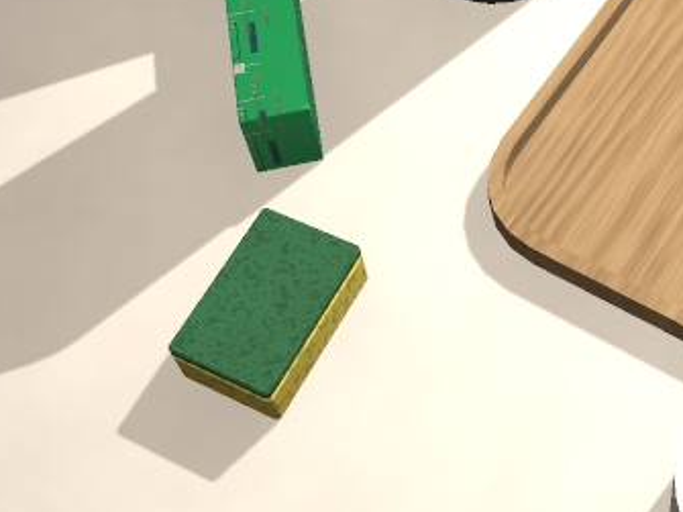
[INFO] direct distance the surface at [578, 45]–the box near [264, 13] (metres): 0.17
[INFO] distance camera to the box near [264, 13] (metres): 0.70
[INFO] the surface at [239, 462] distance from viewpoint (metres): 0.62
